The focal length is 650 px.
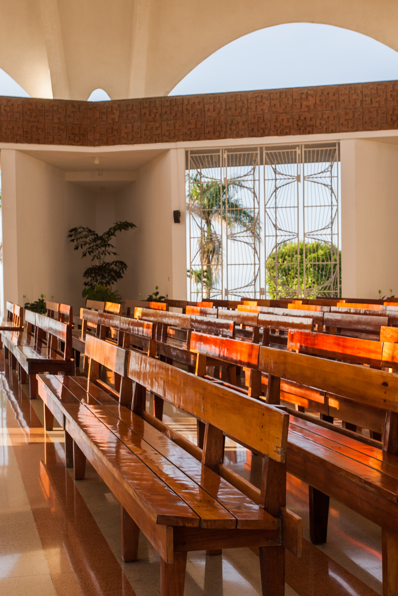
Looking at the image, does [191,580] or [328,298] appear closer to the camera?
[191,580]

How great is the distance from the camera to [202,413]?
2.25 meters

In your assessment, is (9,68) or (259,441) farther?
(9,68)

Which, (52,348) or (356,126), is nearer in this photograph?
(52,348)

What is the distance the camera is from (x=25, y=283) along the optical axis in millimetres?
12916

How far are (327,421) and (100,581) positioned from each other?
1500 mm

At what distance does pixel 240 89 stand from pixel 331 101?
3514 millimetres

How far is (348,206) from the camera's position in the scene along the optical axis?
11931 millimetres

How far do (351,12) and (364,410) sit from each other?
505 inches

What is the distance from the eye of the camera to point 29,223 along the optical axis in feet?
43.1

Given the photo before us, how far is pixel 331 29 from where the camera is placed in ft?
46.5

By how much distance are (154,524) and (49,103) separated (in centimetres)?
1195

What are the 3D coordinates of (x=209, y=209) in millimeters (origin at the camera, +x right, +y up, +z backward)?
(202, 1697, -12541)

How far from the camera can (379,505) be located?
2.01m

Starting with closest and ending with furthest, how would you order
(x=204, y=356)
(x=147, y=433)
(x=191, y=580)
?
(x=191, y=580), (x=147, y=433), (x=204, y=356)

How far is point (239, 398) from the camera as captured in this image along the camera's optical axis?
2025 millimetres

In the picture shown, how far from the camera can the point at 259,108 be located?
39.5 feet

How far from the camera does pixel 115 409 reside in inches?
129

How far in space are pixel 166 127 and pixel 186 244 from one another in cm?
223

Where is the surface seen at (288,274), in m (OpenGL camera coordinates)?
(1.67, 0.43, -12.22)

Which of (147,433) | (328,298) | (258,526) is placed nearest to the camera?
(258,526)

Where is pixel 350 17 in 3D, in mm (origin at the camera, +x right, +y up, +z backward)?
(3128, 5790, -13739)

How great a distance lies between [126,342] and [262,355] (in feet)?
3.67
